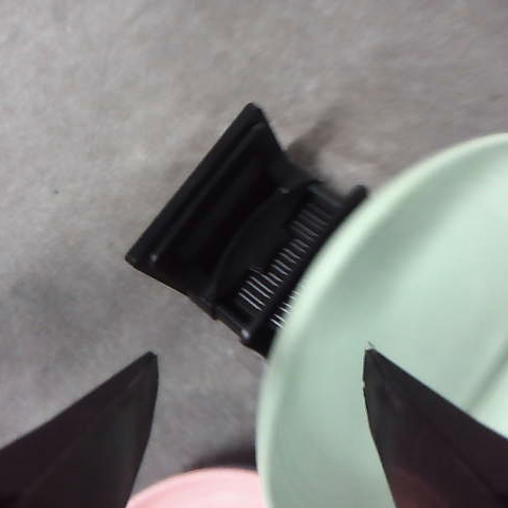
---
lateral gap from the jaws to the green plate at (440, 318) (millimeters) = 83 right
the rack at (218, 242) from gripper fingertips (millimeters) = 183
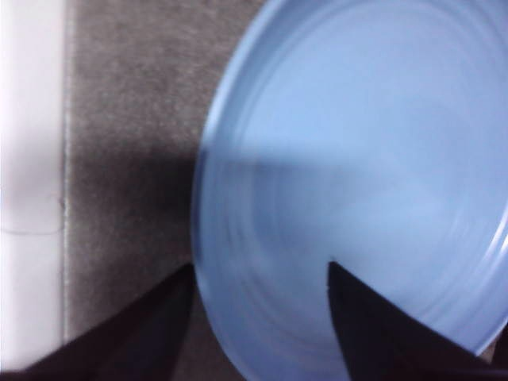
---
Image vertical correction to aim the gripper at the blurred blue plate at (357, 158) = up
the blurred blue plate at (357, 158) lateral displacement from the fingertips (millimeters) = 39 right
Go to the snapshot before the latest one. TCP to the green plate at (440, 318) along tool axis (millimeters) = 89
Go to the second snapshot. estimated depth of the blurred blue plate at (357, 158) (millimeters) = 147
